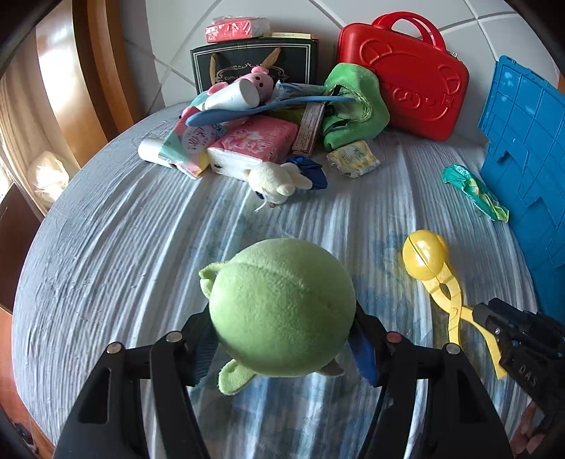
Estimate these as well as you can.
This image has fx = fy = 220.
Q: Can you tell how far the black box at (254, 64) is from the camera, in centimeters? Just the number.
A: 34.0
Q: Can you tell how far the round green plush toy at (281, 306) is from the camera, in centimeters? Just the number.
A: 7.2
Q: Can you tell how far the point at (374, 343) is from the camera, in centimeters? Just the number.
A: 7.3
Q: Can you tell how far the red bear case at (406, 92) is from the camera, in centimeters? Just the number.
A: 31.1
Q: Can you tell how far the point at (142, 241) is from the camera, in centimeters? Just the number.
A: 23.4
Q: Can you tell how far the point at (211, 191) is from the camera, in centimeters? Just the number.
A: 28.1
